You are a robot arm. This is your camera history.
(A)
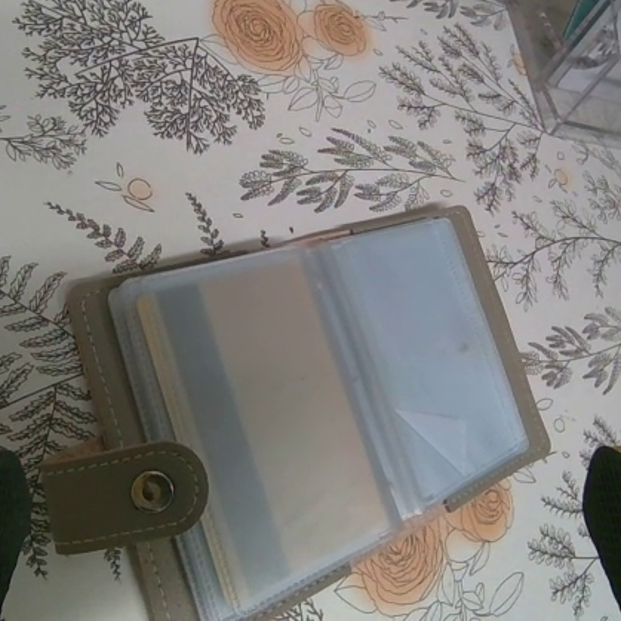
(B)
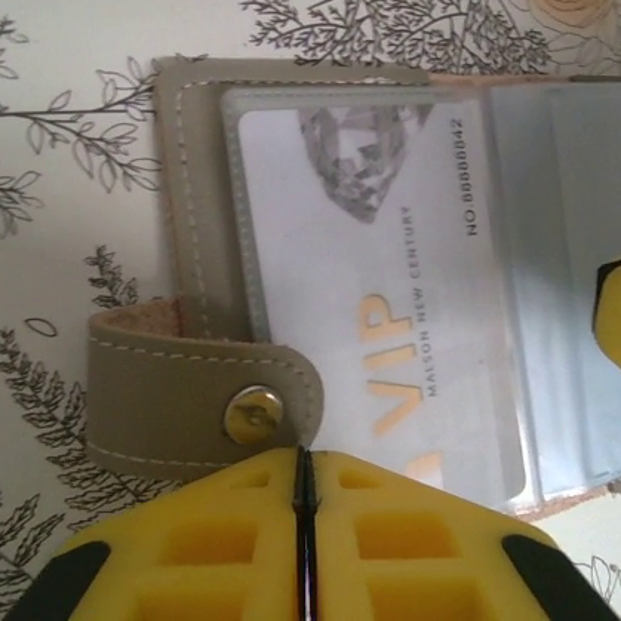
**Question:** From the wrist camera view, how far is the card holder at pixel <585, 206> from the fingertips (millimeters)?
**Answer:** 96

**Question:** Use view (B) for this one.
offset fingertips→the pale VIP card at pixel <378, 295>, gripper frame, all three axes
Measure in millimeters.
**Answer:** right 14, up 18, forward 29

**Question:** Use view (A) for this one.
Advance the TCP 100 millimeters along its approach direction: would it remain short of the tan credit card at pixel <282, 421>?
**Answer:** no

